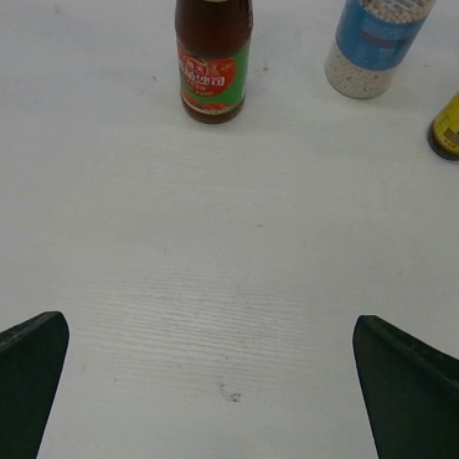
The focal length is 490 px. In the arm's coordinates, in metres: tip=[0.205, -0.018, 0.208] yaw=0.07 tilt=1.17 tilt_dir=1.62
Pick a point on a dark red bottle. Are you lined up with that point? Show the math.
Dark red bottle: at (215, 50)
Where the gripper would land if lowered straight down: (208, 373)
Gap right in the image ≈ 0.002 m
Gap up in the image ≈ 0.193 m
Image right, in the arm's axes = (cos(yaw), sin(yaw)) = (cos(0.07), sin(0.07)) = (0.998, 0.070)
Image up, in the arm's axes = (-sin(yaw), cos(yaw)) = (-0.070, 0.998)
Move = gap right * image right + gap up * image up = 0.002 * (0.998, 0.070) + 0.193 * (-0.070, 0.998) = (-0.012, 0.193) m
New position = tip + move = (0.205, -0.018) + (-0.012, 0.193) = (0.193, 0.175) m
Length of the move = sqrt((-0.012)^2 + 0.193^2) = 0.193 m
Lined up (within 0.02 m)? 0.193 >= 0.02, so no
